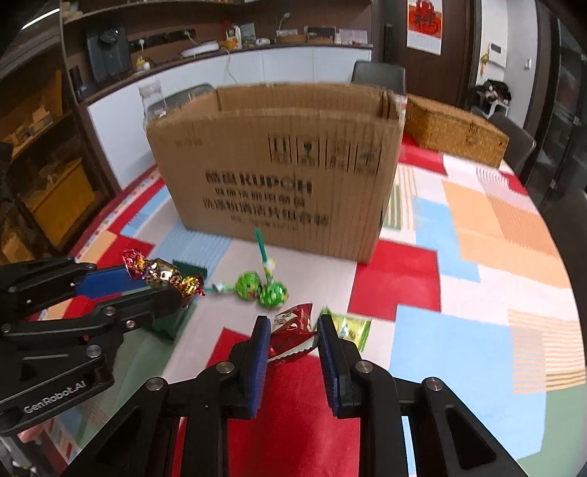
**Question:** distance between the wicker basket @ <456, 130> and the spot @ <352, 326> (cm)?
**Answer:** 49.2 centimetres.

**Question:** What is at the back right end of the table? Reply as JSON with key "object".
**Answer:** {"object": "wicker basket"}

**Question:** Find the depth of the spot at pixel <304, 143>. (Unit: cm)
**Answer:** 16.0 centimetres.

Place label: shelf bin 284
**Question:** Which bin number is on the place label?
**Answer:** The place label says bin 284.

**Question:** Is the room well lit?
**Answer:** Yes, the room is brightly lit, with the table clearly visible.

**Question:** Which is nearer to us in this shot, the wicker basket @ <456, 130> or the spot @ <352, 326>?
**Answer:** The spot @ <352, 326>.

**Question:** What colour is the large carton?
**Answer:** Brown

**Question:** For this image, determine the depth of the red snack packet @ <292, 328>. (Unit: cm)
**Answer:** 12.0 centimetres.

